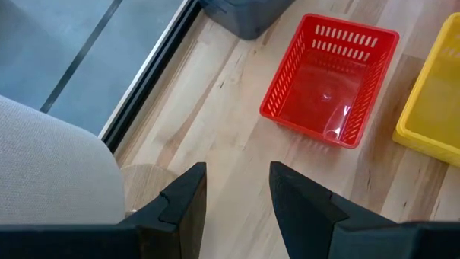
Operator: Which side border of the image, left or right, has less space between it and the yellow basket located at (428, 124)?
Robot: right
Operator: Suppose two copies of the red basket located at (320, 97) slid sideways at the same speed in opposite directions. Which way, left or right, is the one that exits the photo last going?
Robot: left
